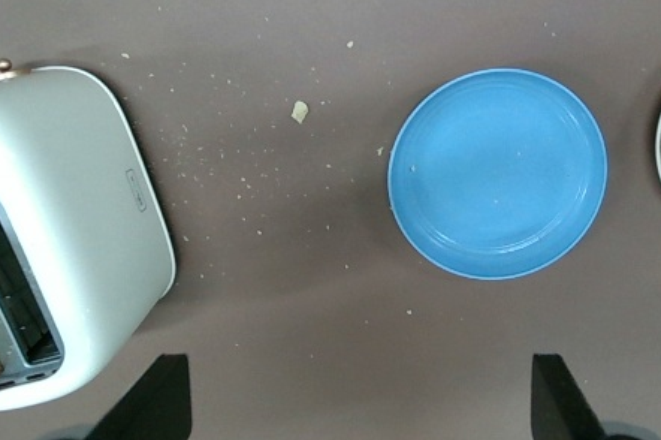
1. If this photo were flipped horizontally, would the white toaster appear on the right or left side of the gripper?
right
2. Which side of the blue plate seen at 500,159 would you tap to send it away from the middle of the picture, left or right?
left
